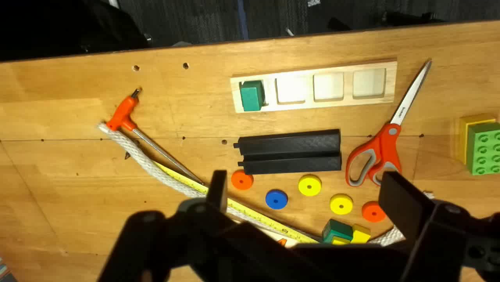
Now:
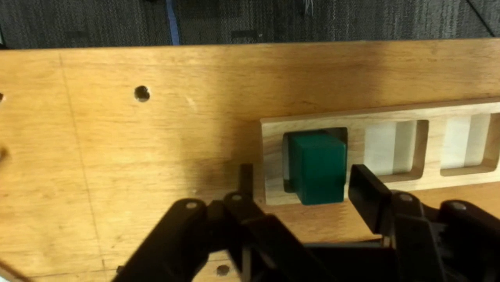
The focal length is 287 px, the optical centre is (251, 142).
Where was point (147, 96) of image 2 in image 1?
[187, 67]
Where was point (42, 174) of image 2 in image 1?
[153, 97]
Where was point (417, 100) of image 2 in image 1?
[304, 66]
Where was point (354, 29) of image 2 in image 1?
out of view
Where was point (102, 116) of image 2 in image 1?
[172, 75]
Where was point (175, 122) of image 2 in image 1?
[198, 77]
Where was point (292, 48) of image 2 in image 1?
[242, 44]
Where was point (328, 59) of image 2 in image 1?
[258, 49]
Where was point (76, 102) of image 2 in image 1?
[163, 70]
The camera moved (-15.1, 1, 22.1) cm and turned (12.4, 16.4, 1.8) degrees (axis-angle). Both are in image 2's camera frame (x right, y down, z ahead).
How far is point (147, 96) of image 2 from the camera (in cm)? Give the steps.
Same point in image 1: (187, 67)
Lens distortion: small
With the camera's turn undone = (187, 67) rotated by (-12.4, -16.4, -1.8) degrees = (94, 130)
Parallax in x = 94 - 147 = -53 px
Pixels from centre = 94 - 251 = -157 px
Depth = (focal length × move right - pixels from centre × move ahead) / parallax = (287 × (-15.1) - (-157) × 22.1) / (-53) = (-4333.7 - (-3469.7)) / (-53) = -864 / (-53) = 16.3 cm
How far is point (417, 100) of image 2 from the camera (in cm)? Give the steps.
Same point in image 1: (304, 66)
Lens distortion: small
With the camera's turn undone = (304, 66) rotated by (-12.4, -16.4, -1.8) degrees = (219, 130)
Parallax in x = 219 - 417 = -198 px
Pixels from centre = 219 - 251 = -32 px
Depth = (focal length × move right - pixels from centre × move ahead) / parallax = (287 × (-15.1) - (-32) × 22.1) / (-198) = (-4333.7 - (-707.2)) / (-198) = -3626.5 / (-198) = 18.3 cm
